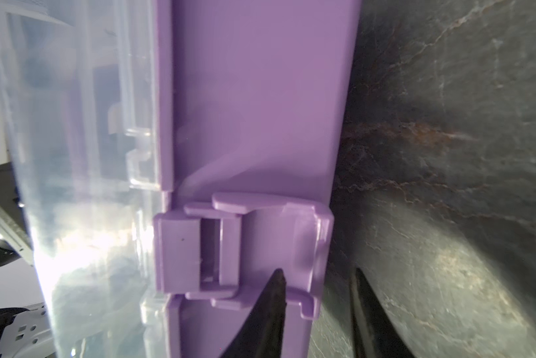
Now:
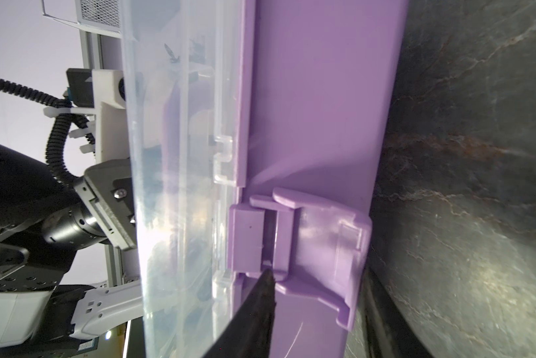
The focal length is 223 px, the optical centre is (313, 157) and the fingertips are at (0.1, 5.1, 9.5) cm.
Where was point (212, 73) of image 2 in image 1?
[116, 50]
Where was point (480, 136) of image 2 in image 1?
[429, 121]
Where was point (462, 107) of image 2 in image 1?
[412, 93]
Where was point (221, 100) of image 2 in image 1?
[131, 83]
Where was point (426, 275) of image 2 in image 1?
[383, 265]
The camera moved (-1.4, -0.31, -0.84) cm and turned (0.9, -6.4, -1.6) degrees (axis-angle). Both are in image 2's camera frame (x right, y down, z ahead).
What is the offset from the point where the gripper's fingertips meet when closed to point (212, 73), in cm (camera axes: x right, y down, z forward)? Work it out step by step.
Match in image 1: (116, 50)
Lens distortion: small
With the camera's turn undone = (116, 50) rotated by (-0.9, 6.4, 1.6) degrees = (160, 58)
Parallax in x = 160 - 212 = -52 px
Pixels from centre = 160 - 313 = -153 px
Depth = (focal length · move right - pixels from centre · move ahead) / parallax = (223 · (-1.4) - (-153) · (-0.84)) / (-52) = (-312.2 - 128.52) / (-52) = -440.72 / (-52) = 8.5 cm
Right of the camera ≈ -3.9 cm
Down from the camera ≈ -2.9 cm
From the fingertips = (right, down, depth) - fingertips = (-3.9, -2.9, 8.5) - (0.1, 5.1, 9.5) = (-4.0, -8.0, -1.0) cm
Between the fingers? no
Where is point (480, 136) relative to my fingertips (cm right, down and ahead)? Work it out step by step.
Match in image 1: (429, 121)
Lens distortion: small
With the camera's turn undone = (429, 121) rotated by (-0.9, 6.4, 1.6) degrees = (463, 126)
Parallax in x = 463 - 480 = -17 px
Pixels from centre = 463 - 313 = 150 px
Depth = (focal length · move right - pixels from centre · move ahead) / parallax = (223 · (-1.4) - 150 · (-0.84)) / (-17) = (-312.2 - (-126)) / (-17) = -186.2 / (-17) = 11.0 cm
Right of the camera = (x - centre x) · depth / focal length = (480 - 313) · 11.0 / 223 = 8.2 cm
Down from the camera = (y - centre y) · depth / focal length = (136 - 157) · 11.0 / 223 = -1.0 cm
From the fingertips = (right, down, depth) - fingertips = (8.2, -1.0, 11.0) - (0.1, 5.1, 9.5) = (8.1, -6.1, 1.5) cm
Between the fingers? no
